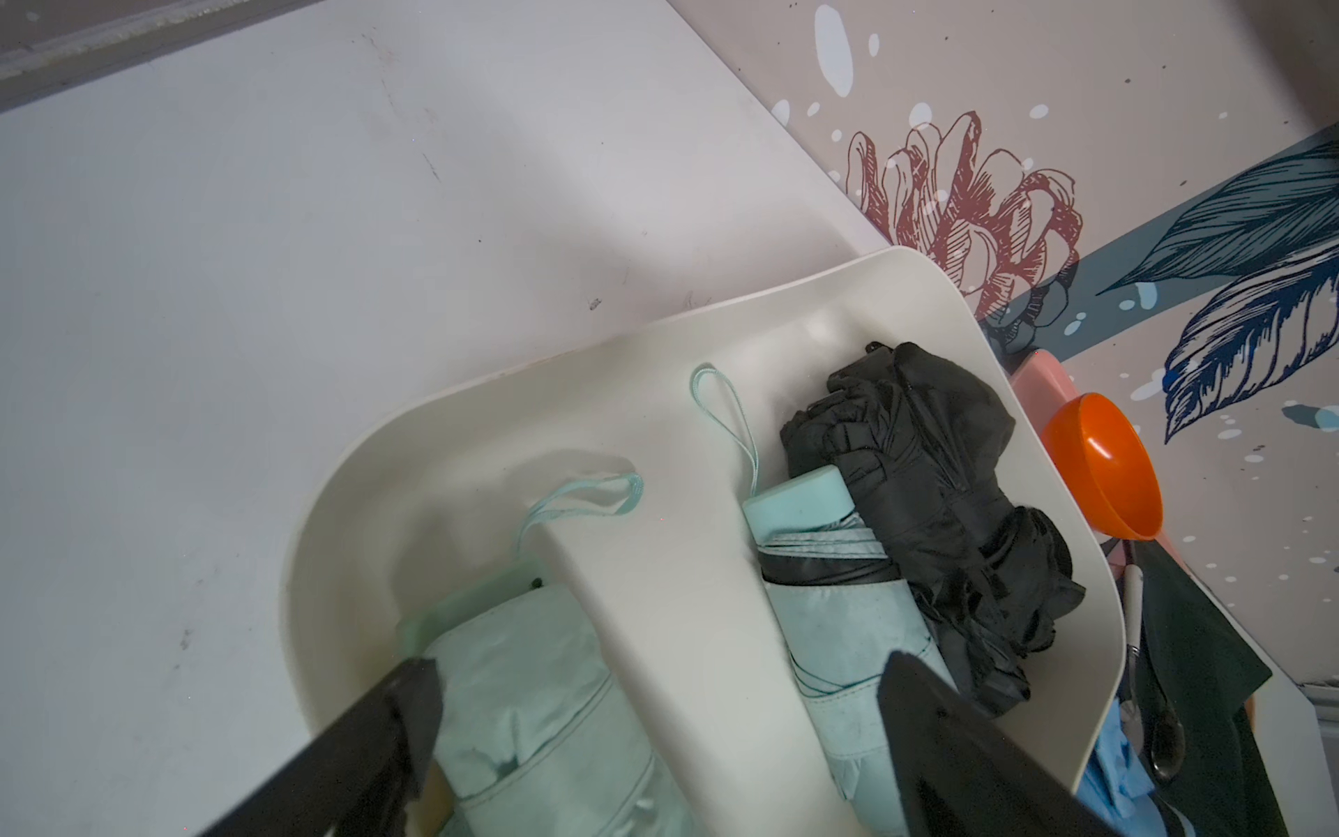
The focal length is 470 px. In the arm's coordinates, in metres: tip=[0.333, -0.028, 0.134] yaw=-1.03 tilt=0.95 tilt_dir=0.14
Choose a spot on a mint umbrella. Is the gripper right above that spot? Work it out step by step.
Mint umbrella: at (521, 696)
Spot straight below the gripper: (557, 649)
Offset right in the picture ≈ -0.011 m
Offset up in the picture ≈ -0.012 m
Picture right, in the arm's axes = (cos(yaw), sin(yaw)) = (cos(-1.03), sin(-1.03)) = (0.515, -0.857)
Picture up, in the arm's axes = (-sin(yaw), cos(yaw)) = (0.857, 0.515)
Move = offset right × picture right + offset up × picture up = -0.011 × (0.515, -0.857) + (-0.012) × (0.857, 0.515) = (-0.016, 0.003) m
Goal = tip + move = (0.333, -0.028) + (-0.016, 0.003) = (0.317, -0.025) m
Distance to move = √((-0.016)² + 0.003²) = 0.016 m
Lined up (within 0.02 m)? 0.016 < 0.02, so yes
